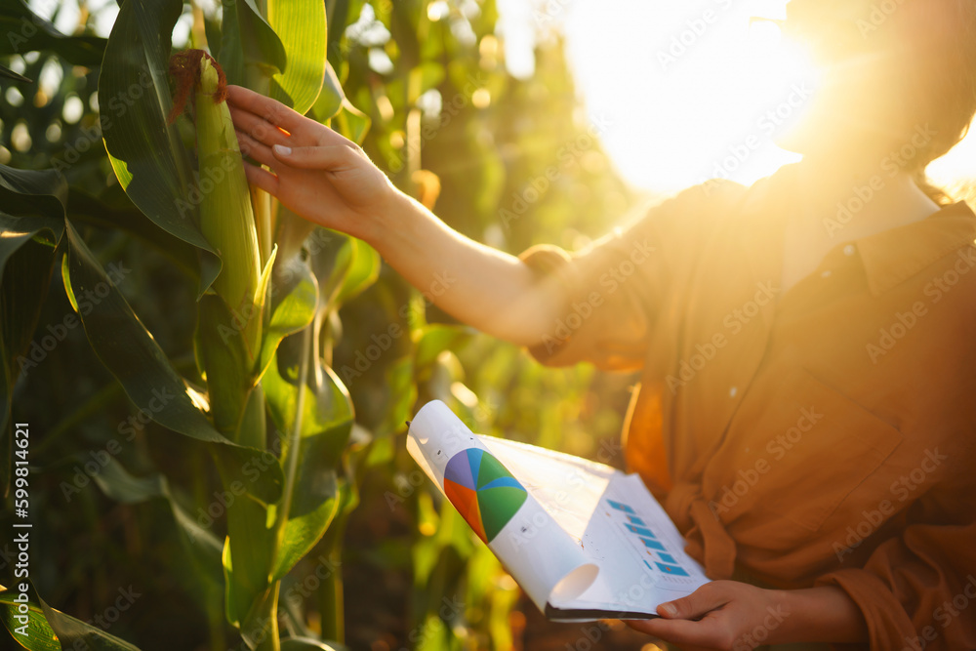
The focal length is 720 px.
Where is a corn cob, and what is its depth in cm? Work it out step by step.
Location: (222, 190)
Edge pixels: (192, 50), (254, 351)
Span in pixels = sqrt((254 - 192)**2 + (351 - 50)**2) = 307 px
Physical span ~ 24.9 cm
Distance = focal length * physical span / span in pixels = 720 * 24.9 / 307 = 58.4 cm
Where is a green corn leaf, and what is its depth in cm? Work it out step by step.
Location: (148, 366)
Edge pixels: (64, 264), (267, 501)
Span in pixels = sqrt((267 - 64)**2 + (501 - 264)**2) = 312 px
Physical span ~ 26.0 cm
Distance = focal length * physical span / span in pixels = 720 * 26.0 / 312 = 60.0 cm
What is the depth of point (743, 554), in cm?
76.8
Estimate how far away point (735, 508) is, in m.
0.761
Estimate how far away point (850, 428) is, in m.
0.705
